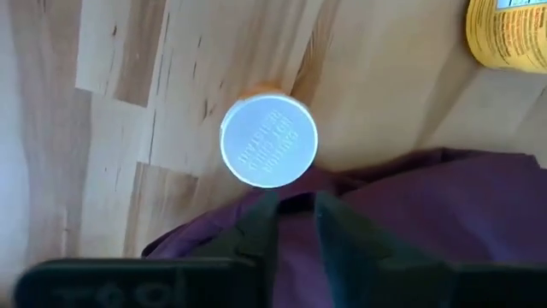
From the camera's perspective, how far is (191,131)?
190 mm

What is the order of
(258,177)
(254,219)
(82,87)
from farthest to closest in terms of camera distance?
(82,87)
(258,177)
(254,219)

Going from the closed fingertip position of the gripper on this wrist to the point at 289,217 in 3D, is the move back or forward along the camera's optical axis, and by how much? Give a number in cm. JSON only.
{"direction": "forward", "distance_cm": 6.5}

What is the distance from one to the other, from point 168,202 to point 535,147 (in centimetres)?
29.6

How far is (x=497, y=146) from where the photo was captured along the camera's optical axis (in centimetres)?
22.0

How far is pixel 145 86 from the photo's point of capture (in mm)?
176

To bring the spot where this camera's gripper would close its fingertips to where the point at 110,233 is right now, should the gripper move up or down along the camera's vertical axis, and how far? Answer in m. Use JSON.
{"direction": "down", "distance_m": 0.041}

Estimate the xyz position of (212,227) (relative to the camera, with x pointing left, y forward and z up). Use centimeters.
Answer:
(3.9, 17.3, -4.4)

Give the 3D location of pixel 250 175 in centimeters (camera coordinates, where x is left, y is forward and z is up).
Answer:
(1.2, 13.3, -0.9)

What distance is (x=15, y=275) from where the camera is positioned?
219 mm

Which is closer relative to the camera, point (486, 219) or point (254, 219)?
point (254, 219)

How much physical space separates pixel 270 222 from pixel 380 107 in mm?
150

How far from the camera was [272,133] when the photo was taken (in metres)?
0.128

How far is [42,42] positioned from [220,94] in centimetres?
10.6

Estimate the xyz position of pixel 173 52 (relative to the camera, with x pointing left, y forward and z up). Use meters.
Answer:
(0.062, 0.170, 0.064)

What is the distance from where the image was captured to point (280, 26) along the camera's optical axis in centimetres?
17.1

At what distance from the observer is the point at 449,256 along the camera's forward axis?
18.3 centimetres

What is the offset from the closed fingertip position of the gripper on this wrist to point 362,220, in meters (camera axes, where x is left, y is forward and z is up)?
(-0.015, -0.030, 0.001)

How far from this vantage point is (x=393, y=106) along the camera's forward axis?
0.649ft

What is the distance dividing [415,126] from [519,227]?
0.095 meters

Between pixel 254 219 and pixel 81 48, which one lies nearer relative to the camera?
pixel 254 219

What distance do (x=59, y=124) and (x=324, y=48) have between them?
17.9cm

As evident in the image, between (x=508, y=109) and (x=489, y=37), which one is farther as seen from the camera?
(x=508, y=109)

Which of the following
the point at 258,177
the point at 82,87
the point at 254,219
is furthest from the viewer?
the point at 82,87

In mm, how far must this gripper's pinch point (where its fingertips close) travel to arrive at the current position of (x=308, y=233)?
70

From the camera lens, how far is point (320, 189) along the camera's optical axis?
17.4 cm

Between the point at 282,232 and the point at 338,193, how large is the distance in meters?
0.046
